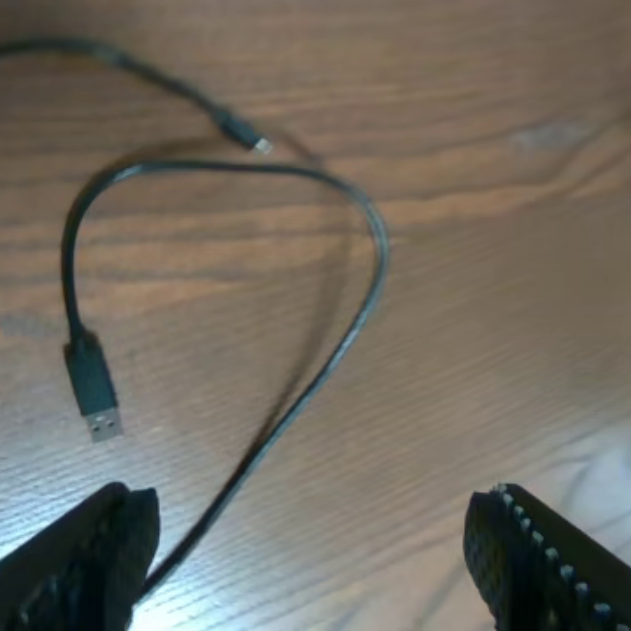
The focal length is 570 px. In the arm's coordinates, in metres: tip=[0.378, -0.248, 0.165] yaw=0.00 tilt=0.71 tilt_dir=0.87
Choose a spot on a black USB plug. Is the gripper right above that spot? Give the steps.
Black USB plug: pixel (86, 361)
Where the gripper would land: (116, 414)
Gap right in the picture ≈ -0.013 m
Gap up in the picture ≈ 0.023 m
Picture right, in the arm's axes = (cos(yaw), sin(yaw)) = (cos(0.00), sin(0.00)) = (1.000, 0.000)
Picture up, in the arm's axes = (-sin(yaw), cos(yaw)) = (0.000, 1.000)
Move = gap right × picture right + gap up × picture up = -0.013 × (1.000, 0.000) + 0.023 × (0.000, 1.000) = (-0.013, 0.023) m
New position = tip + move = (0.378, -0.248) + (-0.013, 0.023) = (0.365, -0.225) m
Length of the move = √((-0.013)² + 0.023²) = 0.026 m
Lined up (within 0.02 m)? 0.026 ≥ 0.02, so no
